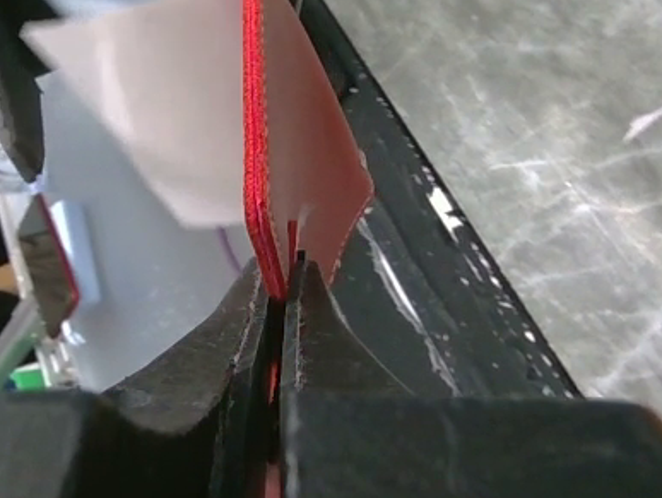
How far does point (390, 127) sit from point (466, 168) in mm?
67

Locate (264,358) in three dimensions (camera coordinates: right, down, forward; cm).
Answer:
(-0.9, 1.5, 9.5)

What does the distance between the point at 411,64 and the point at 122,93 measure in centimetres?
33.1

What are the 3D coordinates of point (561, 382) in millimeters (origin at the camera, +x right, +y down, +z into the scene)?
(131, 75, 392)

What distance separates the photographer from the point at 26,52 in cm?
21.7

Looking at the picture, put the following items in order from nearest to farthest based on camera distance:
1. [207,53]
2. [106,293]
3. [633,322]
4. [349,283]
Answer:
[207,53], [633,322], [349,283], [106,293]

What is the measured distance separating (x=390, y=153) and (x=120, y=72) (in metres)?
0.33

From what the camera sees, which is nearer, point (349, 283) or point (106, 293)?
point (349, 283)

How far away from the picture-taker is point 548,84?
15.41 inches

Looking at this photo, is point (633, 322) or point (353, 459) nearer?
point (353, 459)

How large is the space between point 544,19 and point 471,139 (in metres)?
0.08

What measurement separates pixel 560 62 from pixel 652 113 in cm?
6.1

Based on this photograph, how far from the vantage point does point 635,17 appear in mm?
357

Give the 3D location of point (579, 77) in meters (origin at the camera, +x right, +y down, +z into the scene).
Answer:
(0.141, -0.098, 0.379)

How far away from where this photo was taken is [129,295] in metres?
0.69

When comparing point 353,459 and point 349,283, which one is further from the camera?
point 349,283

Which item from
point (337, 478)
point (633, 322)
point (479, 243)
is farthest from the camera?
point (479, 243)

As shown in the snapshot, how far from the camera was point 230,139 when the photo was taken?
15.8cm

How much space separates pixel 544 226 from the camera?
39.6cm

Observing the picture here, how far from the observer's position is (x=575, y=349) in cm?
38.7

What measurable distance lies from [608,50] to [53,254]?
0.58 meters

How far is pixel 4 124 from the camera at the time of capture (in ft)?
0.57

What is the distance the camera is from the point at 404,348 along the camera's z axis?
45.8 centimetres
